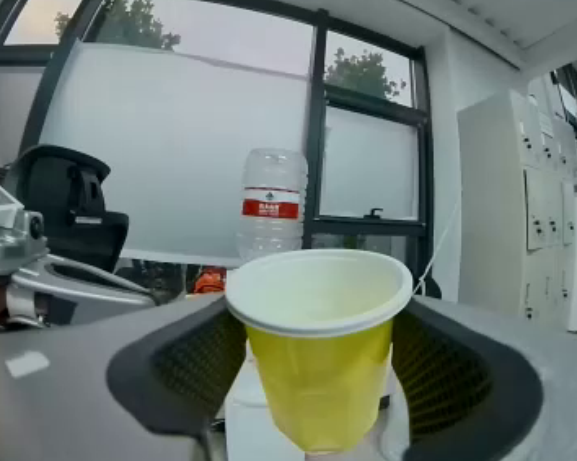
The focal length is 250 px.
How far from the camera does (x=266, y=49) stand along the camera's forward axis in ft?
4.21

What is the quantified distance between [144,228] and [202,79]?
0.89 meters

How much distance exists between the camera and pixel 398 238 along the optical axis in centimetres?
168.3

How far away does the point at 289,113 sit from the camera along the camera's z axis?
134.2 centimetres

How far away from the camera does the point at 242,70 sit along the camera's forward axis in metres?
1.26

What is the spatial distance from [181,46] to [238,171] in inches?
34.02

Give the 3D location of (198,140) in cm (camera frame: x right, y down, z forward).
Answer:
(-50.3, -46.9, 125.7)

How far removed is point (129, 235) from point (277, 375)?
141.7 centimetres

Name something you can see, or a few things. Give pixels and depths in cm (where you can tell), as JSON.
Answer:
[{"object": "yellow paper cup", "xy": [313, 355], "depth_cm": 7.6}, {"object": "dispenser", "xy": [261, 422]}]

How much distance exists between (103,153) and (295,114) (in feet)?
3.66

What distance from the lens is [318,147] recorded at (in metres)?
1.33

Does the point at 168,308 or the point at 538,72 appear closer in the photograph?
the point at 168,308

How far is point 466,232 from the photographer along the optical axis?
120.9 centimetres

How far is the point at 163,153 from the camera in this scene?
122.8 cm

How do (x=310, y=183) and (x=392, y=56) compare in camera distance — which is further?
(x=392, y=56)

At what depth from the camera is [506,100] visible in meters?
0.87

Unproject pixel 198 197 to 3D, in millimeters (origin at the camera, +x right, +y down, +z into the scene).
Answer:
(-483, -162, 1286)

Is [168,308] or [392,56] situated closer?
[168,308]
